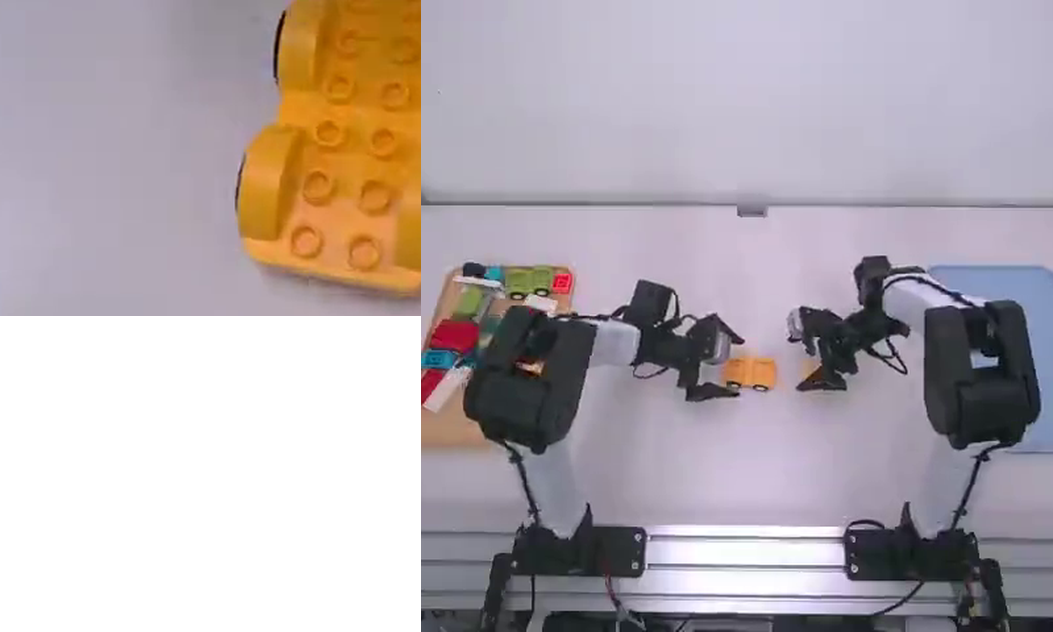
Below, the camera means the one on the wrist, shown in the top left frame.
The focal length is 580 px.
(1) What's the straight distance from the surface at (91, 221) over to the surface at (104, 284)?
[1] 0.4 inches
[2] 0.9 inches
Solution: 2
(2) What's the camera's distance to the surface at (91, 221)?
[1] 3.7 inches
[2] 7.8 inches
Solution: 2
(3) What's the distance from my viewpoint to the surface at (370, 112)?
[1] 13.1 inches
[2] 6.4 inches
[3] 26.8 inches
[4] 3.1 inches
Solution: 2
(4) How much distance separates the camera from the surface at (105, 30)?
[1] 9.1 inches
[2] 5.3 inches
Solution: 1
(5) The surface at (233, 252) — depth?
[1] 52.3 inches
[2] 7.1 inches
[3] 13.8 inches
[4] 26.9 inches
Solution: 2
